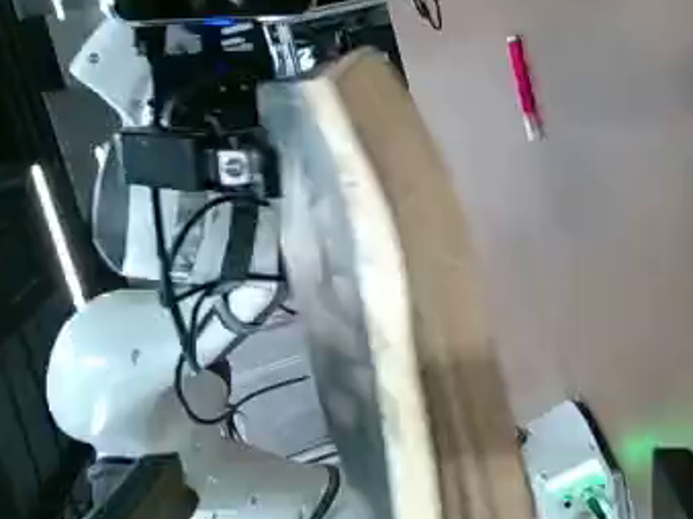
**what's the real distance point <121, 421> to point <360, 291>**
65.6 centimeters.

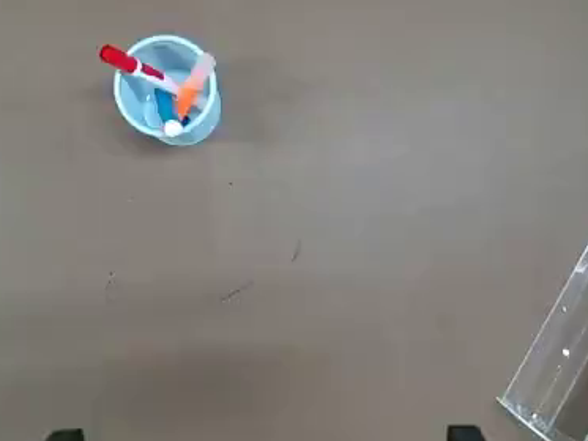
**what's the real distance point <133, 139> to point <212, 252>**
14.4 centimeters.

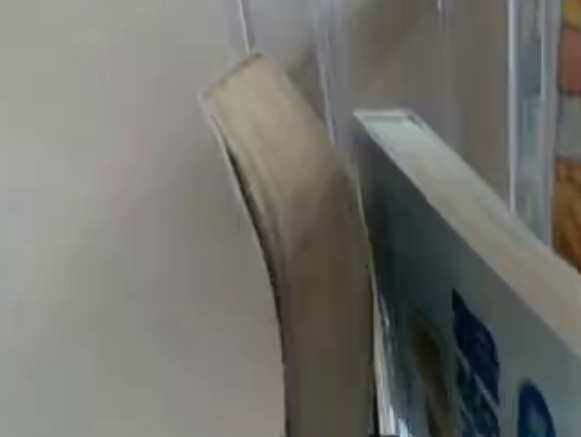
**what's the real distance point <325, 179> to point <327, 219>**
0.8 centimeters.

